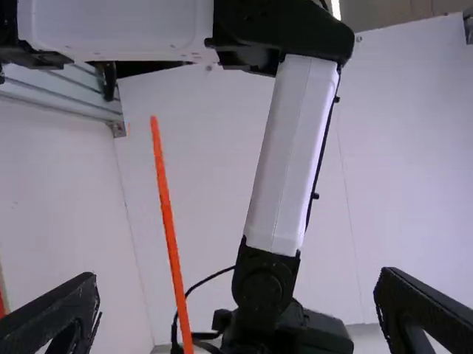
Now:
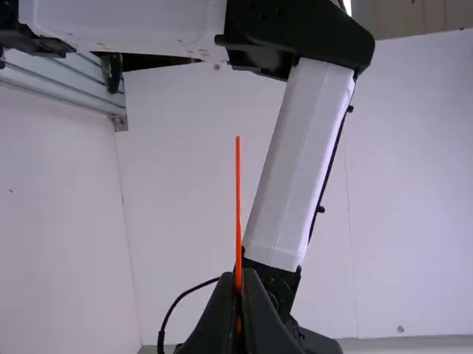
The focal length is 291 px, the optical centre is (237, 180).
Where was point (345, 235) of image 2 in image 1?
[345, 225]
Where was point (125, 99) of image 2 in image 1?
[121, 105]
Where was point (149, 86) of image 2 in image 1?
[144, 91]
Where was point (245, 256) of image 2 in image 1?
[247, 244]
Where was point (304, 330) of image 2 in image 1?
[308, 312]
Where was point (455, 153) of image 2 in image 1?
[448, 137]
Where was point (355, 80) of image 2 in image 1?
[339, 71]
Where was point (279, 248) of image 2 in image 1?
[278, 236]
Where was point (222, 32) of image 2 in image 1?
[210, 36]
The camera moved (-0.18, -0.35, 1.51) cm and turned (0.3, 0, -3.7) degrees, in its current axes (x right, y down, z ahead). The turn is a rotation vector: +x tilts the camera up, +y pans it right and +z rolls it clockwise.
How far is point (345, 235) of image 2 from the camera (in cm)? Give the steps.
Same point in image 1: (345, 225)
Lens distortion: small
With the camera's turn undone = (345, 225) rotated by (-0.3, 0, 3.7) degrees = (342, 233)
Parallax in x = 342 - 345 = -3 px, too small to triangulate
Depth ≈ 75.7 cm
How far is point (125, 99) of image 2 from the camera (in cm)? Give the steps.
Same point in image 1: (121, 105)
Lens distortion: small
With the camera's turn undone = (121, 105) rotated by (-0.3, 0, 3.7) degrees = (126, 99)
Parallax in x = 126 - 125 = 1 px, too small to triangulate
Depth ≈ 78.1 cm
